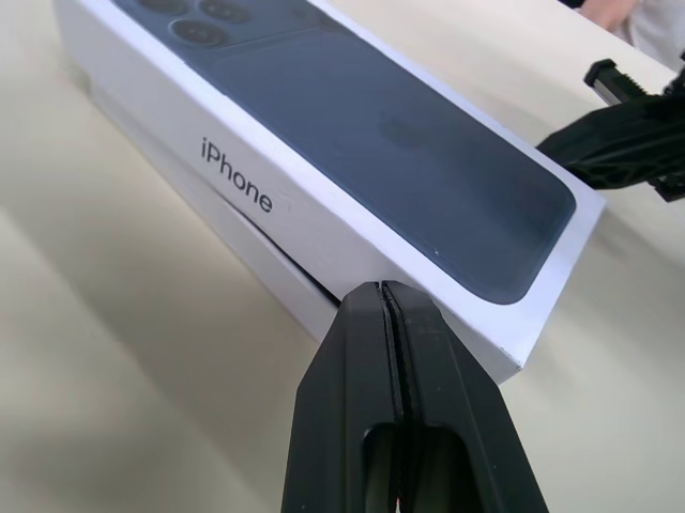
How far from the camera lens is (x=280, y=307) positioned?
0.136 meters

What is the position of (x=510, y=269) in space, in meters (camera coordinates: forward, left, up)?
(0.108, -0.043, -0.002)

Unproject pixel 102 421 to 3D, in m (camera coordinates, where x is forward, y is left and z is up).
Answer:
(0.102, 0.059, -0.040)

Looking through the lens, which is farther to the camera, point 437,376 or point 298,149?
point 298,149

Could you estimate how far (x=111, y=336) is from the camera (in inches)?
4.51

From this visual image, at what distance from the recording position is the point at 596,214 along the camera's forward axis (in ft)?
0.457

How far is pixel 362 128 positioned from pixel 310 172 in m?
0.030

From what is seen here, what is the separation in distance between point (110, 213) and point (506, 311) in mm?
124

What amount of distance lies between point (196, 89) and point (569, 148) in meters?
0.139

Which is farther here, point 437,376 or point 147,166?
point 147,166

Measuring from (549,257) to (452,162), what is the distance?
0.134ft

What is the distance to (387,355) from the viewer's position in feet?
0.225

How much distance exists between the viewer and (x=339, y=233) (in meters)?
0.105

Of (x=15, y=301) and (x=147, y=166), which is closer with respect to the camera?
(x=15, y=301)

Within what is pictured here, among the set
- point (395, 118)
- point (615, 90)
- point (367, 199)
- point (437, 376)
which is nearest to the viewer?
point (437, 376)

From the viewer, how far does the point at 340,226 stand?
0.103 m

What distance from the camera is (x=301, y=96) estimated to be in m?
0.129

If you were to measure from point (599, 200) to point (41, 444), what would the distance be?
179mm

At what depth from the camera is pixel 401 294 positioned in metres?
0.092

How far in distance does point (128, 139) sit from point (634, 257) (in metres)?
0.248

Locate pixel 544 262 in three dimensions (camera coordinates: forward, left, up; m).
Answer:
(0.115, -0.055, 0.000)

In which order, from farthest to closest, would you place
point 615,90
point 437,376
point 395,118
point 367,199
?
point 615,90, point 395,118, point 367,199, point 437,376

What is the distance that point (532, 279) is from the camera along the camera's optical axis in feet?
0.357
